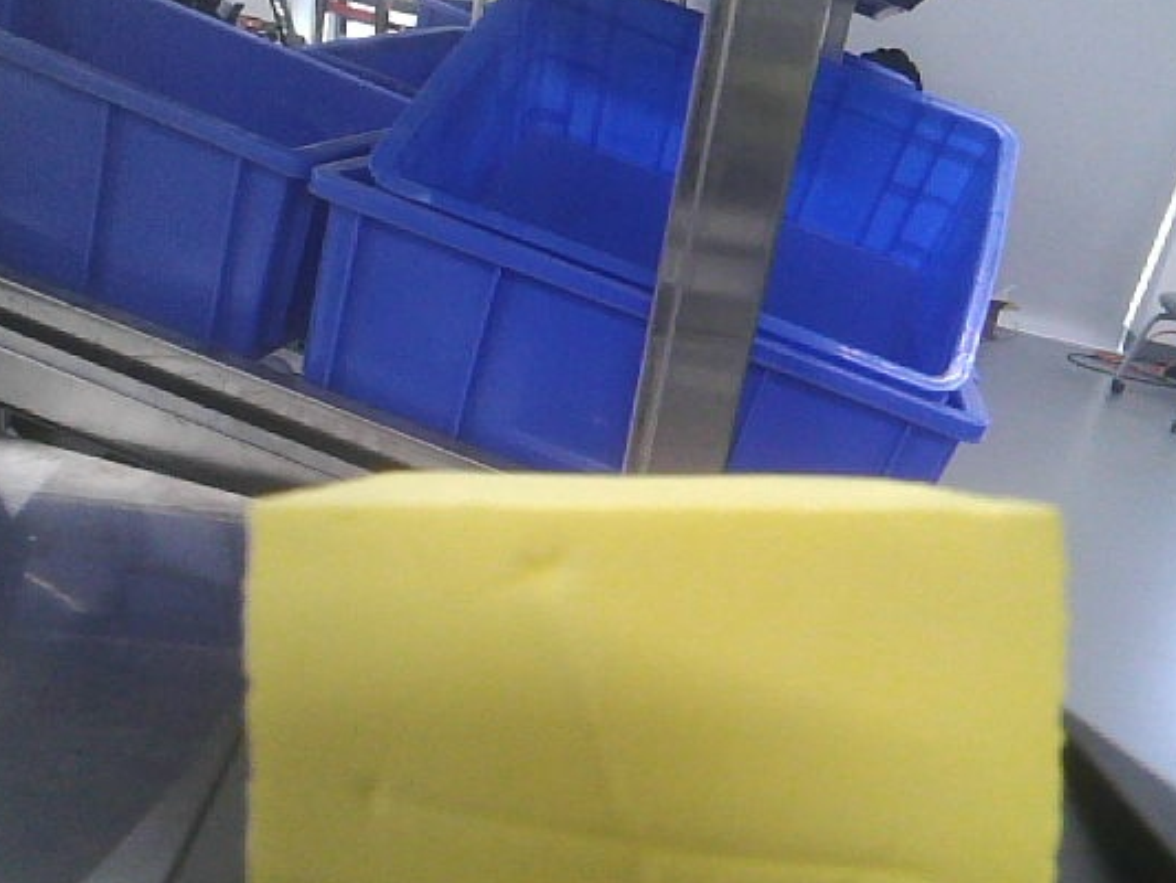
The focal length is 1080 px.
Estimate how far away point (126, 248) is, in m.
0.779
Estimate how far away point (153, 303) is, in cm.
79.0
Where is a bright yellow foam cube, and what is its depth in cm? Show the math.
Position in the image: (651, 758)
Edges: (250, 758), (1060, 758)
Size in the image = 1060 - 250 = 810 px
Actual size: about 5.7 cm
Distance from the camera = focal length * actual size / size in the image = 1080 * 5.7 / 810 = 7.6 cm
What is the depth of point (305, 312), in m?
0.822
